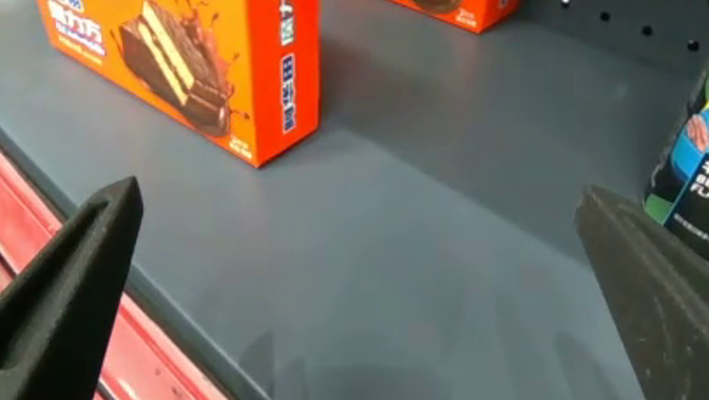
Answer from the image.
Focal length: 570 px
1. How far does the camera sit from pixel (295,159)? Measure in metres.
0.282
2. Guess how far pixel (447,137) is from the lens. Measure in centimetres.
29.9
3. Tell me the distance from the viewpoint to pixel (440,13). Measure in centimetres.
38.5
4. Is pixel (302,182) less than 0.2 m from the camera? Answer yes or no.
No.
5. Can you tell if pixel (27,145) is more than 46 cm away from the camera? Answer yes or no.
No.
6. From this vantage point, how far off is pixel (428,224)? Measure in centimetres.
25.6
